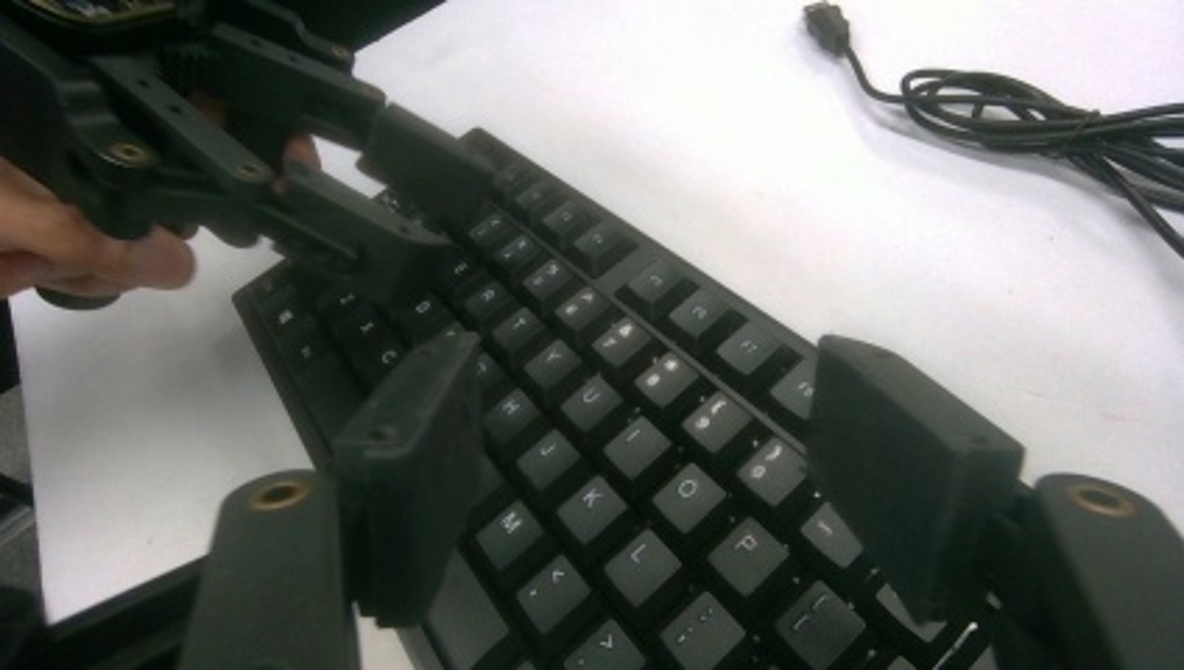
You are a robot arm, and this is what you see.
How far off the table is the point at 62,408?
It's 0.0cm up.
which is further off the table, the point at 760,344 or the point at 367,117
It's the point at 367,117.
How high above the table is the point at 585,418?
Its height is 2.2cm.
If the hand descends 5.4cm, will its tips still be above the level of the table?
yes
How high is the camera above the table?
The camera is at 16.0cm.
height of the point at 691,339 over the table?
Its height is 2.2cm.
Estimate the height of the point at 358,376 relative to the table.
It's 1.6cm up.
